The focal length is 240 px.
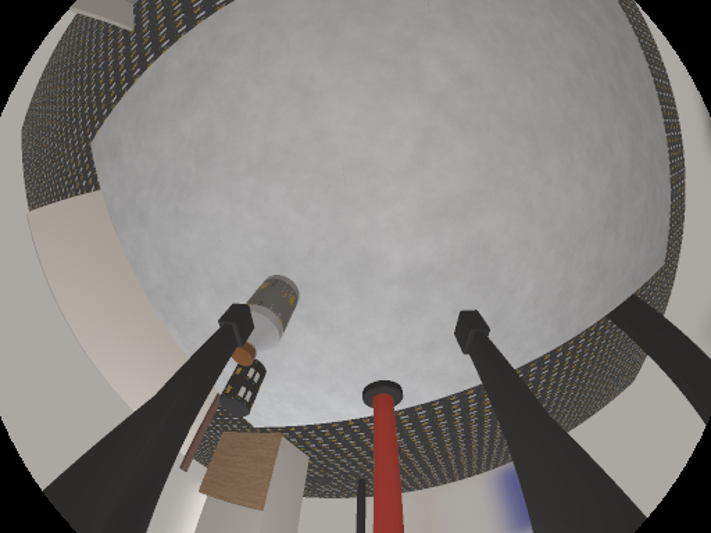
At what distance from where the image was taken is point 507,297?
388mm

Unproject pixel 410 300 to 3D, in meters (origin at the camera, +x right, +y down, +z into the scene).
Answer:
(0.092, 0.057, 0.394)

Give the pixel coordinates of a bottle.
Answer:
(268, 317)

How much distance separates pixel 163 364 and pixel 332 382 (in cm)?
67.8

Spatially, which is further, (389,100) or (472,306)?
(472,306)

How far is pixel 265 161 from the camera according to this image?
0.315 m

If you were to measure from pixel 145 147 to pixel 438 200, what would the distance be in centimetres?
54.4

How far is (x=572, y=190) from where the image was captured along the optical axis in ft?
0.991

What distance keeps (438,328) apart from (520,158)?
33.0 cm

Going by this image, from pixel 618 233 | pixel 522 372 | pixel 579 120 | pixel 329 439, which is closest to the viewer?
pixel 579 120

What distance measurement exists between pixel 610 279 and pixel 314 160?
73.8cm

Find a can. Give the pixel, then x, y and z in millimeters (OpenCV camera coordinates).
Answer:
[242,389], at (-214, 232, 378)

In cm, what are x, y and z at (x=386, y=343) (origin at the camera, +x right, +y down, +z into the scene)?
(5.8, 14.4, 43.0)

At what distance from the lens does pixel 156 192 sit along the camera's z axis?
329mm

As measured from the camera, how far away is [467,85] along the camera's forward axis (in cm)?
25.8

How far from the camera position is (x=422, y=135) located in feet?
0.968

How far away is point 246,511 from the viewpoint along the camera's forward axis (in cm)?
116.4

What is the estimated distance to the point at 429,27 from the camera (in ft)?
0.726

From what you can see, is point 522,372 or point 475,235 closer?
point 475,235
